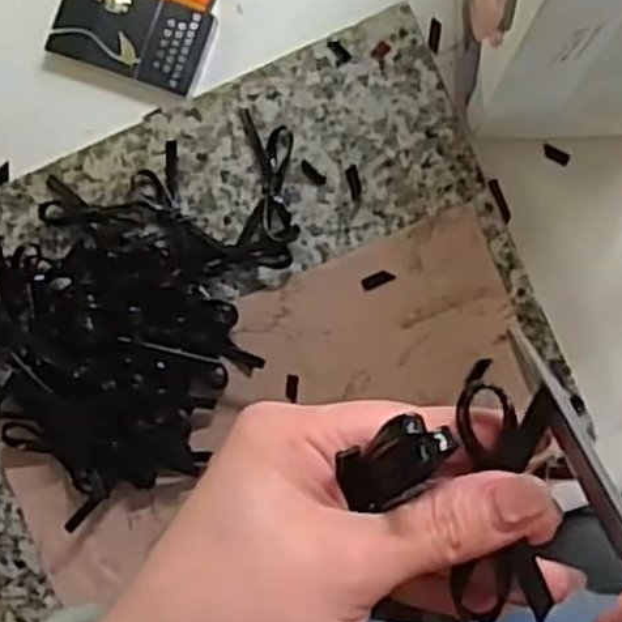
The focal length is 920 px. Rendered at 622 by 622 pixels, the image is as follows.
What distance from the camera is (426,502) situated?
10.35 inches

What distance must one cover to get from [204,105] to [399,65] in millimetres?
120

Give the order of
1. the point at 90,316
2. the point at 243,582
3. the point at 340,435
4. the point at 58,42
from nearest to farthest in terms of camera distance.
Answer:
1. the point at 243,582
2. the point at 340,435
3. the point at 90,316
4. the point at 58,42

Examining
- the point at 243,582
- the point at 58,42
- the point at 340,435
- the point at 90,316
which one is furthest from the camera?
the point at 58,42

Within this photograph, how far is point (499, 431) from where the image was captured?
0.27m

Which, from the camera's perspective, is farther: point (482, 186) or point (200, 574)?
point (482, 186)

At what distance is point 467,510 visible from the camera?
26.2 cm

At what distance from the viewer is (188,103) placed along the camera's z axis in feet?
1.84

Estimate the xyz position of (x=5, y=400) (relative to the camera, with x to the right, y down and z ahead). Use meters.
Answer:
(-0.185, 0.054, 0.553)

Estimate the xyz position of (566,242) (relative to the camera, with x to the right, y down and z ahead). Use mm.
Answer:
(152, -41, 555)

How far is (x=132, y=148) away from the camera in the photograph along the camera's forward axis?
1.849 ft

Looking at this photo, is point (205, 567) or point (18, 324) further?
point (18, 324)

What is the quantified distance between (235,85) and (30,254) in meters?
0.16

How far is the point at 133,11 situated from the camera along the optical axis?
56.7 centimetres

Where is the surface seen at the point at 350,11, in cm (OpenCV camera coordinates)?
(2.5, -18.8, 56.9)

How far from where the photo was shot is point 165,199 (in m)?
0.55

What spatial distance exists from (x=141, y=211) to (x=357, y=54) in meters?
0.16

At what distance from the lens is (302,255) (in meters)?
0.55

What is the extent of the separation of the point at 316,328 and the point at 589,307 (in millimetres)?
162

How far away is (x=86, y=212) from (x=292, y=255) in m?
0.13

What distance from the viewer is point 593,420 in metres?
0.55

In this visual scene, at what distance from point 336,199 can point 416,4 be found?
13.3cm
